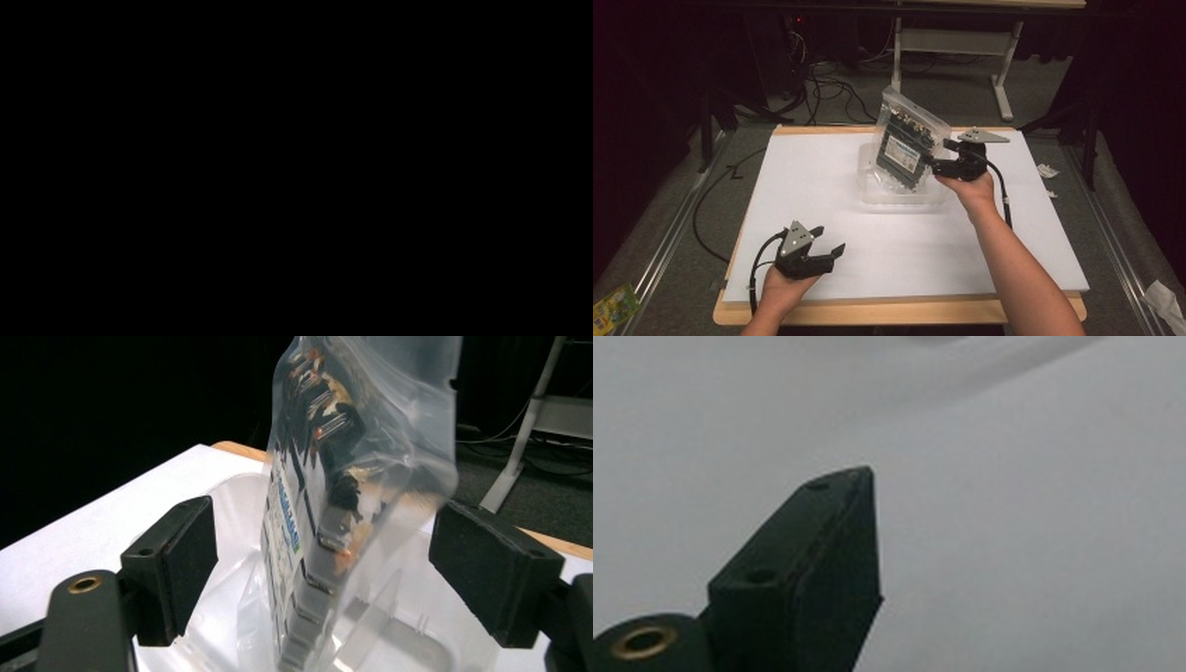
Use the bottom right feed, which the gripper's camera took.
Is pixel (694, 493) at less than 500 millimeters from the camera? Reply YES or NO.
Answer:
YES.
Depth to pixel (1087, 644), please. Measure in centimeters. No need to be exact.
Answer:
16 centimeters.
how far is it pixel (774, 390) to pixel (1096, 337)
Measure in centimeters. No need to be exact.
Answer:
12 centimeters.
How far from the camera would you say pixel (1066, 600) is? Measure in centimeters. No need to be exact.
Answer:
17 centimeters.
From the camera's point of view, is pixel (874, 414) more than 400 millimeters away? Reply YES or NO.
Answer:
NO.
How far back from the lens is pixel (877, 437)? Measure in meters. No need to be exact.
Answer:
0.21 meters.
